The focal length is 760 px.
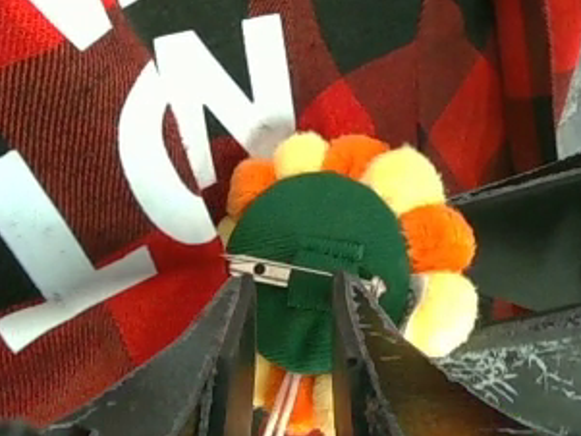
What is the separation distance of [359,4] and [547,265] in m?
0.086

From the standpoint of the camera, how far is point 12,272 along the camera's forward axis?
138 millimetres

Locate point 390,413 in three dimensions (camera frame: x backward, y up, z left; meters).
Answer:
(-0.084, -0.022, -0.011)

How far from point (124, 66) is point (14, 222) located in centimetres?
3.6

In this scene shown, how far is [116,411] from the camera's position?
0.275 ft

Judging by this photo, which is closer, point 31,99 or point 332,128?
point 31,99

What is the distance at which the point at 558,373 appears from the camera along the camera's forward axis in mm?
147

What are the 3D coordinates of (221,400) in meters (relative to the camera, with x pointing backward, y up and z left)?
(-0.108, -0.026, 0.010)

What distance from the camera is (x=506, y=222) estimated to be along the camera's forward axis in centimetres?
18.7

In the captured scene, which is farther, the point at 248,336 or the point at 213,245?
the point at 213,245

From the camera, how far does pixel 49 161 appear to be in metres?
0.136

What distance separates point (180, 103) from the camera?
0.164m

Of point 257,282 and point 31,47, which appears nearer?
point 31,47

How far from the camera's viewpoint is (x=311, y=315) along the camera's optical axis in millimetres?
156

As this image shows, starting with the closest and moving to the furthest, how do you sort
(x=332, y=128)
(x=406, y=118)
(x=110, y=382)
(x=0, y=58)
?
(x=0, y=58) < (x=110, y=382) < (x=332, y=128) < (x=406, y=118)

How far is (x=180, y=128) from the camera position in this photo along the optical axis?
163mm

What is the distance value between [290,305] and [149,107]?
49 mm

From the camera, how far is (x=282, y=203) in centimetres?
16.0

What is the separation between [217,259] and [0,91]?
5.5 cm

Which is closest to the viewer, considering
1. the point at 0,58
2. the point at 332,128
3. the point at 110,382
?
the point at 0,58

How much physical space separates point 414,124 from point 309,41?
0.160ft

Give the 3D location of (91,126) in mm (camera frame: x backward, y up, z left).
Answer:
(-141, 17, 37)

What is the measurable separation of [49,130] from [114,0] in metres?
0.028
